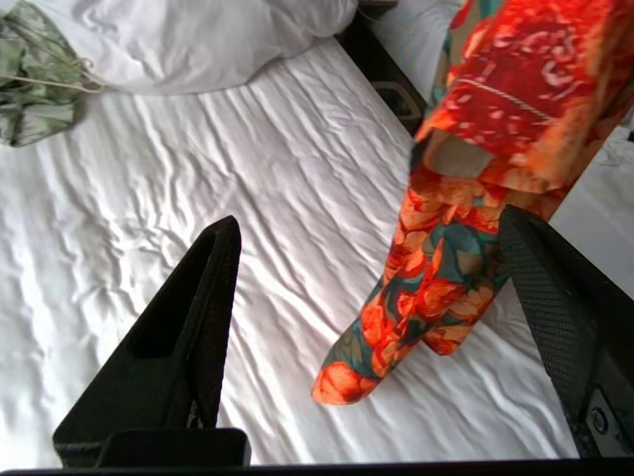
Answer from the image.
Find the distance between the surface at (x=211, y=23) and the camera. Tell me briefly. Looks like 85.0cm.
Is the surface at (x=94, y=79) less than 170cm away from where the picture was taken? yes
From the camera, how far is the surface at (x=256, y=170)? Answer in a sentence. I'd say 83.0cm.
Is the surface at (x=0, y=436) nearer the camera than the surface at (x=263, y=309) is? yes
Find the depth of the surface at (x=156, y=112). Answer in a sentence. I'd estimate 85.8cm.
